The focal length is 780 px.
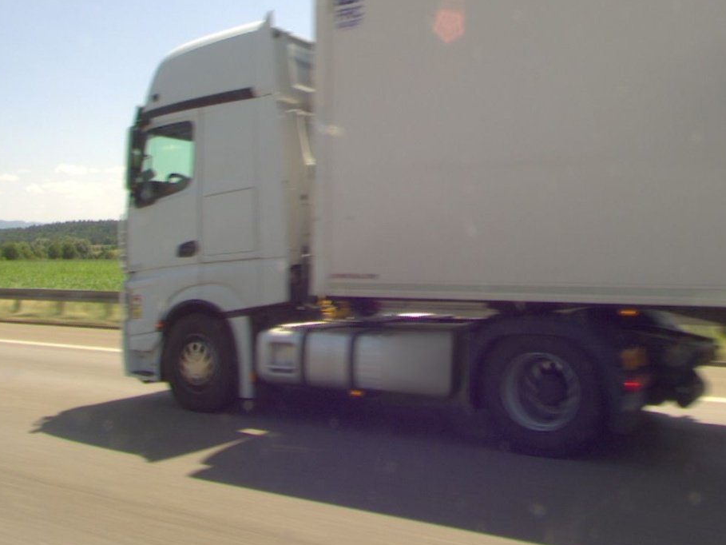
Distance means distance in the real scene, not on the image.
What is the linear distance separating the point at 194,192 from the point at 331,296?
6.37 feet

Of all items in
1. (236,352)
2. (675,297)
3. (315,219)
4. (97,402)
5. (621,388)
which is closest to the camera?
(675,297)

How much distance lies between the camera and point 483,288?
621 cm

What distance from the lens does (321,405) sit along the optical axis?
7199mm

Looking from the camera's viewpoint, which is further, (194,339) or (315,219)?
(194,339)

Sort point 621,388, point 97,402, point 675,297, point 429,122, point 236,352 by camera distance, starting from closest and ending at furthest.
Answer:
point 675,297
point 621,388
point 429,122
point 236,352
point 97,402

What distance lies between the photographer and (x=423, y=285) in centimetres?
655

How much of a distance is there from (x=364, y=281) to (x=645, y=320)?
258cm

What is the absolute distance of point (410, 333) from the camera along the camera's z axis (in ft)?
22.8

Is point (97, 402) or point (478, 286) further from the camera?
point (97, 402)

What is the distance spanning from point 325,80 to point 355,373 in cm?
259

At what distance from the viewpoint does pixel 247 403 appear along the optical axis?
7703 mm

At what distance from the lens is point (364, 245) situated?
22.6 feet

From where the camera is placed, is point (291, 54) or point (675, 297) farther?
point (291, 54)

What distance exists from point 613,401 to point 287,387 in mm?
3057

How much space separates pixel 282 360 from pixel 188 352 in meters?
1.28

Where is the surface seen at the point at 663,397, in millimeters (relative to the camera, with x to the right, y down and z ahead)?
(2245, 896, 5779)

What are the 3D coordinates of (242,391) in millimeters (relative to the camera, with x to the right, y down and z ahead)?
(-1164, 1102, 7718)

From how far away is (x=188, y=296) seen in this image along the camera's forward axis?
8.20 m

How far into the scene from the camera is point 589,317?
6.38 m

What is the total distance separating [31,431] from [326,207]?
10.7 ft

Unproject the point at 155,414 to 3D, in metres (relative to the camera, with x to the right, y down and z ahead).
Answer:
(-2.07, 1.36, 8.01)

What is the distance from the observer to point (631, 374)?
586 centimetres
